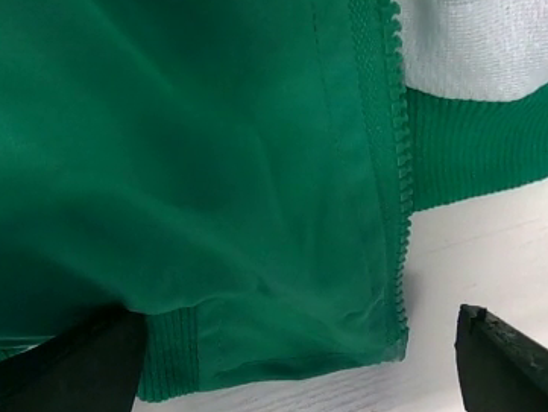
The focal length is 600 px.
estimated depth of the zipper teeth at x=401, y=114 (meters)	0.125
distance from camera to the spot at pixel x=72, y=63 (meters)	0.104
